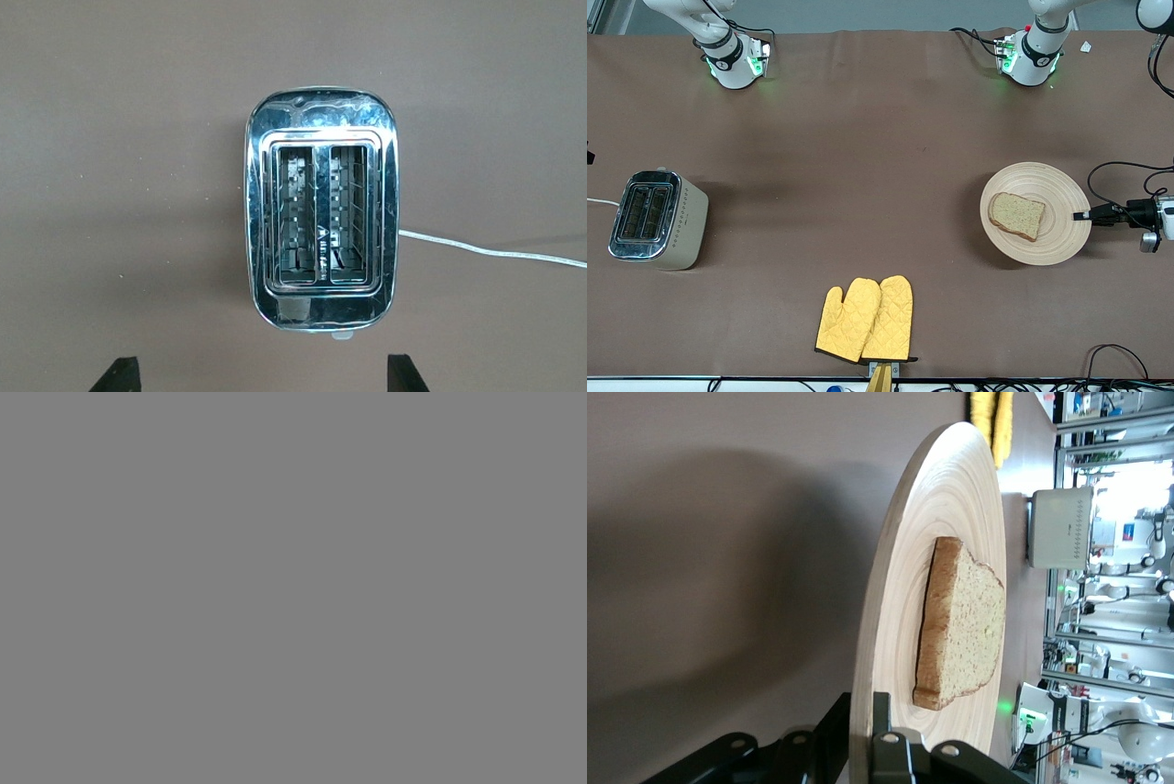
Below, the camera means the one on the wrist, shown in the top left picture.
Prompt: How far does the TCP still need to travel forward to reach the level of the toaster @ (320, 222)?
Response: Approximately 10.4in

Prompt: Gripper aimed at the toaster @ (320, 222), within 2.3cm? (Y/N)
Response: N

